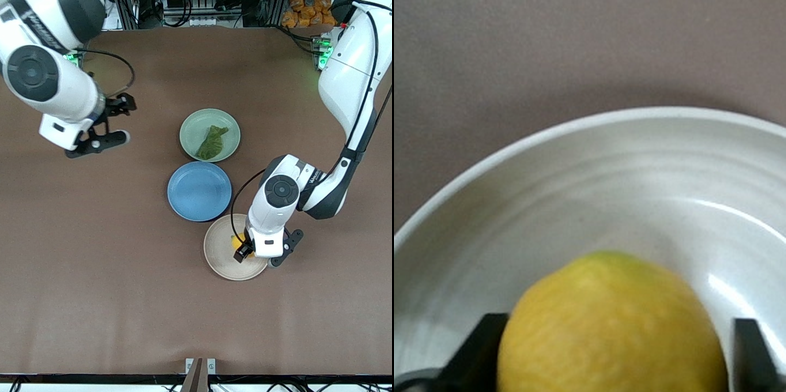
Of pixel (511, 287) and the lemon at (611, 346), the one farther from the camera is pixel (511, 287).
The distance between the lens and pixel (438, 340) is 17 cm.
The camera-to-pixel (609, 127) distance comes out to 15 cm.
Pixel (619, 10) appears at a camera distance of 17 cm.
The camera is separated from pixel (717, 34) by 17 cm.
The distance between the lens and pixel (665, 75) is 17 cm.
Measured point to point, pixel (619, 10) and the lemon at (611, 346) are 10 cm apart.
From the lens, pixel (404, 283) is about 16 cm away.
